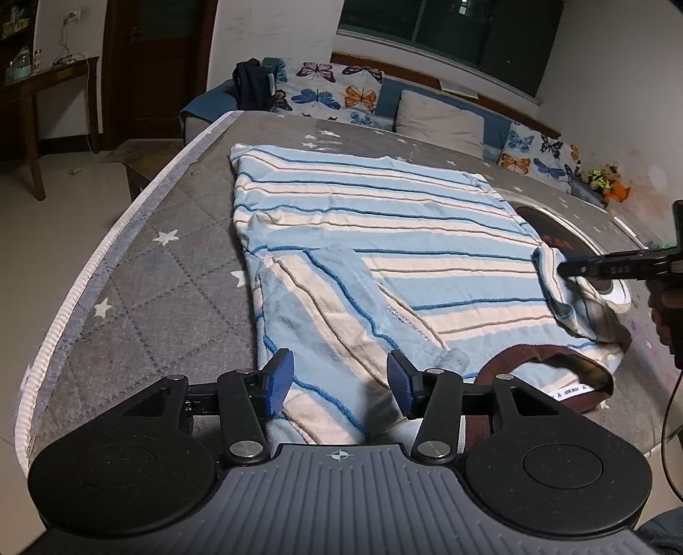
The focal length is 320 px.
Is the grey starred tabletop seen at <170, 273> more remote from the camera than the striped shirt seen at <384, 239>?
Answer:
no
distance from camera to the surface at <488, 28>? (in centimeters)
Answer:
198.3 centimeters
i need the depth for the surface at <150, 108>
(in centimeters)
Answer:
187.7 centimeters
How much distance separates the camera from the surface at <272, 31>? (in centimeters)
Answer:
151.5 centimeters
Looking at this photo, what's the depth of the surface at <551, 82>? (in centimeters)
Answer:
212.4 centimeters
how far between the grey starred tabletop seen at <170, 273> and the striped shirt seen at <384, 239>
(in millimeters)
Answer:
185 millimeters
